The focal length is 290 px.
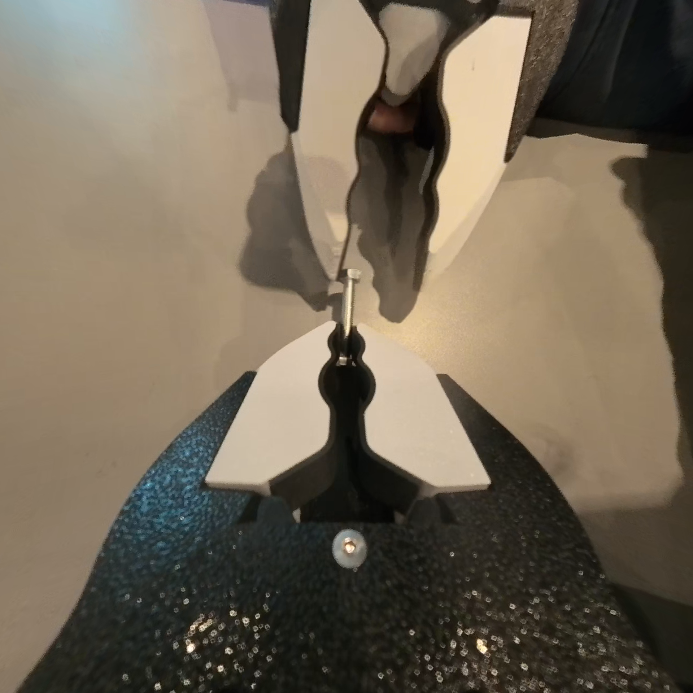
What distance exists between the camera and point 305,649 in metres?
0.040

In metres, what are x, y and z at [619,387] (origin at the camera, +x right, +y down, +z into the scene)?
(0.143, 0.021, 0.152)

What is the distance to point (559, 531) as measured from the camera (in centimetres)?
5.6

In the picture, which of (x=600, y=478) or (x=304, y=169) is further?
(x=600, y=478)

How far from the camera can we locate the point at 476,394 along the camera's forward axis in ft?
0.477

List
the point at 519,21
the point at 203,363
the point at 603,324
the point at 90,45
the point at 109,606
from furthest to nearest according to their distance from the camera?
the point at 90,45, the point at 603,324, the point at 203,363, the point at 519,21, the point at 109,606

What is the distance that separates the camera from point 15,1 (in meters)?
0.189

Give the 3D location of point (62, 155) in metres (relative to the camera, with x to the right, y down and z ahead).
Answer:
(-0.158, -0.106, 0.162)

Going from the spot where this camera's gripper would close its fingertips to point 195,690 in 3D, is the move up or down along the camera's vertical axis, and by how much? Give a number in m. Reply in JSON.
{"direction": "down", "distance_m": 0.052}

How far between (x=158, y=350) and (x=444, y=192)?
0.470ft

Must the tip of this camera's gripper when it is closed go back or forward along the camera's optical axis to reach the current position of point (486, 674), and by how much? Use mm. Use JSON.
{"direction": "back", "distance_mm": 106}

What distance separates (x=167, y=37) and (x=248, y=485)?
0.933ft

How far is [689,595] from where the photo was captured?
127 millimetres

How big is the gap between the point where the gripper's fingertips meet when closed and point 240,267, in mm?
66

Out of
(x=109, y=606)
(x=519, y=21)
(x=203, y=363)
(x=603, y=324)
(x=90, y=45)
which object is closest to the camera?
(x=109, y=606)

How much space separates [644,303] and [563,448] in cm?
10.2

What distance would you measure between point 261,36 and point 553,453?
0.314 m

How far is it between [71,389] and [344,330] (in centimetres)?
12.5

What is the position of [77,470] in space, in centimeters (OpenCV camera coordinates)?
(-11.3, 5.2, 12.2)

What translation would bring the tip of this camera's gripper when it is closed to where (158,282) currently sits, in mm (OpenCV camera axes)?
(-95, -23, 3)

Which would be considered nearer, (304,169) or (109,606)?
(109,606)

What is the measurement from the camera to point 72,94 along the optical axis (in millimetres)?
173

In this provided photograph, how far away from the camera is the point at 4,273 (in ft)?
0.464

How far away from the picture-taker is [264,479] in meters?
0.064

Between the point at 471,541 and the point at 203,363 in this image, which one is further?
the point at 203,363

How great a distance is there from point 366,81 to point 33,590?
22.2 cm

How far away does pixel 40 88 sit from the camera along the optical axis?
172 mm
